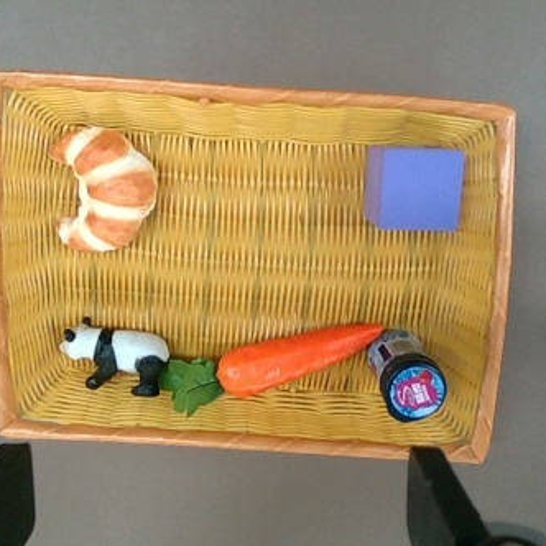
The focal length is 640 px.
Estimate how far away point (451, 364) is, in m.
0.532
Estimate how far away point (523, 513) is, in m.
0.590
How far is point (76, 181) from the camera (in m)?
0.529
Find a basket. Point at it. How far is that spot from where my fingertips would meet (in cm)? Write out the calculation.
Where the fingertips would meet: at (220, 484), depth ~ 16.4 cm
Basket: at (257, 245), depth ~ 54.2 cm
Forward = object depth - fingertip depth = 54.2 - 16.4 = 37.8 cm
Right of the fingertips ~ 0.8 cm
Down from the fingertips ~ -6.1 cm
Distance = sqrt(forward**2 + right**2 + down**2) = sqrt(37.8**2 + 0.8**2 + (-6.1)**2) = 38.3 cm
